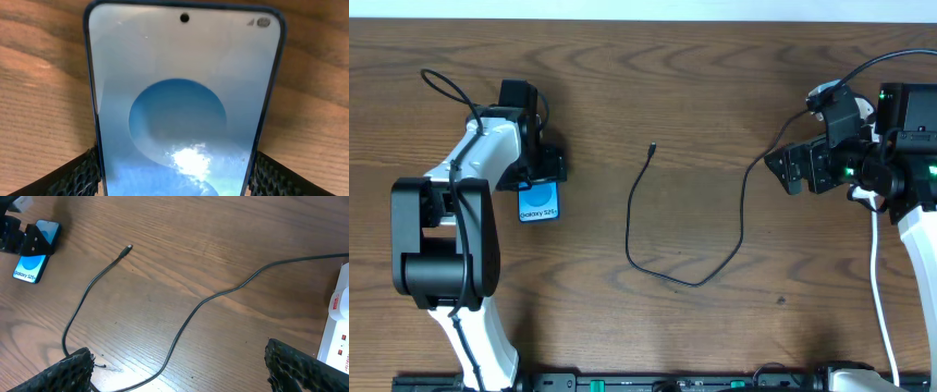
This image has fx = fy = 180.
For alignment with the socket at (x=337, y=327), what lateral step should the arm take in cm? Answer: 23.9 to the right
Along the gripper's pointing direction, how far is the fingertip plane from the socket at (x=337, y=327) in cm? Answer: 14.2
